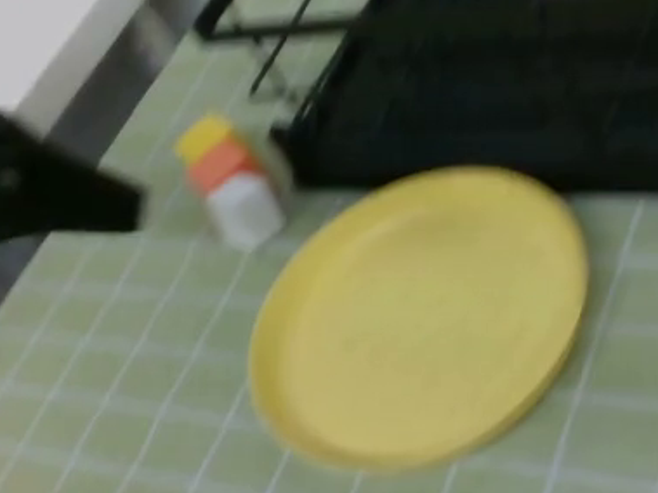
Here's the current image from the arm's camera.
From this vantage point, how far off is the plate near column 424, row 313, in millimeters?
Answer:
524 mm.
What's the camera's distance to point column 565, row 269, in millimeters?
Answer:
Somewhere near 497 mm.
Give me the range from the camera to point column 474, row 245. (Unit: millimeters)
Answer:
Estimated at 534 mm.
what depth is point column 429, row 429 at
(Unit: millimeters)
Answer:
Close to 481 mm.
